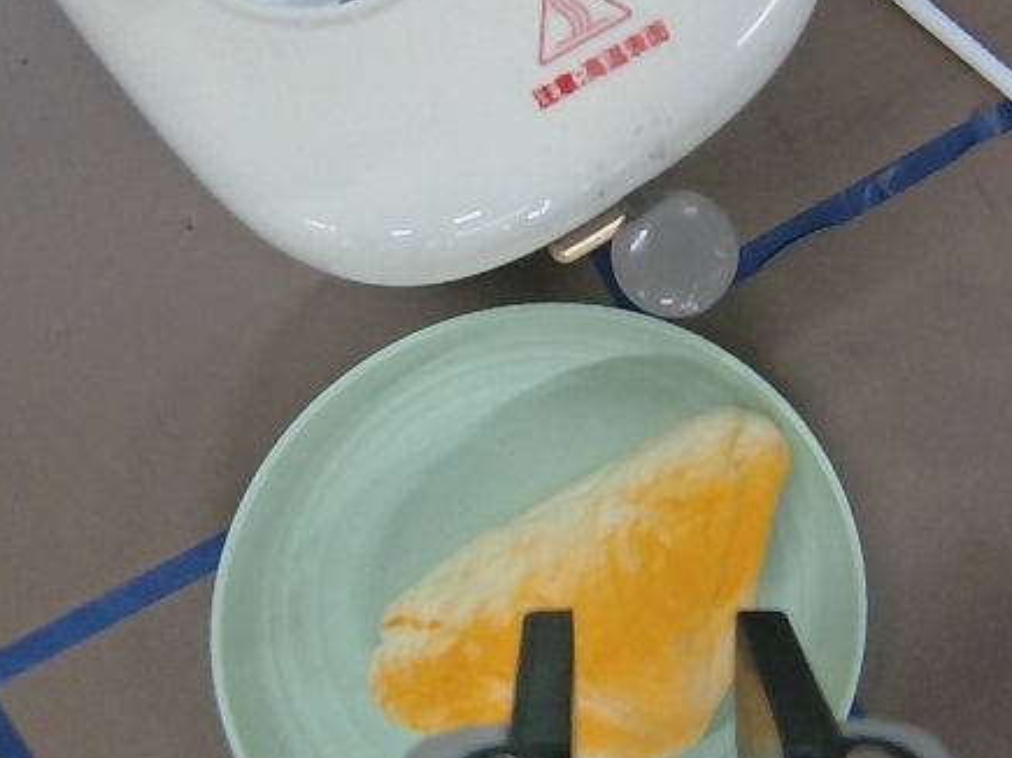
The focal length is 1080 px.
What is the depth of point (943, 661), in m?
0.365
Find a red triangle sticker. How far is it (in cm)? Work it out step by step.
Position in the image: (578, 10)
Opposite edges: (543, 16), (624, 20)
Size in pixels = sqrt((624 - 543)^2 + (20 - 16)^2) = 81 px
Actual size: about 1.4 cm
Depth = focal length * actual size / size in pixels = 1080 * 1.4 / 81 = 18.7 cm
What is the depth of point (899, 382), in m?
0.355
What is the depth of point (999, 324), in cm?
35.7
